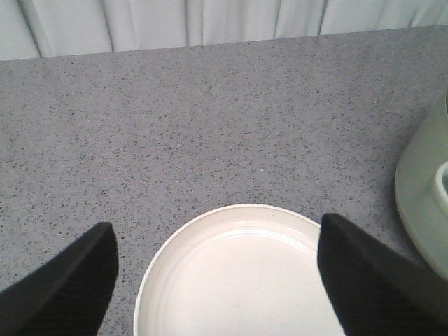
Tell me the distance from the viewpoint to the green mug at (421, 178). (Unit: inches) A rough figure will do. It's roughly 12 inches from the lens.
